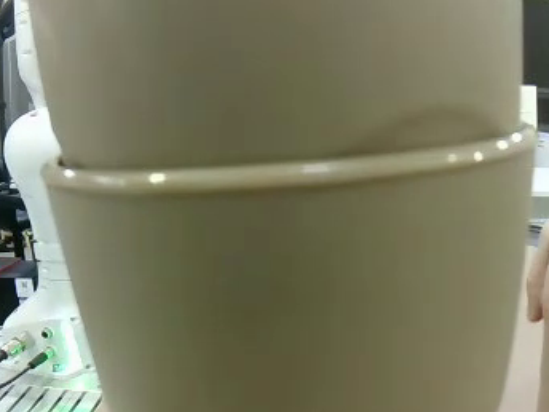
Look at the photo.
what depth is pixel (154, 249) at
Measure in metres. 0.064 m
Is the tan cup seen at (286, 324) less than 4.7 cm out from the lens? no
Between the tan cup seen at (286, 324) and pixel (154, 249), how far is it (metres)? 0.017 m
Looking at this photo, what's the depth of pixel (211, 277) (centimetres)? 6.4 cm
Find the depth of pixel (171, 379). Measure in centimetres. 7.0 cm
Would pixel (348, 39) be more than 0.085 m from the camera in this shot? no
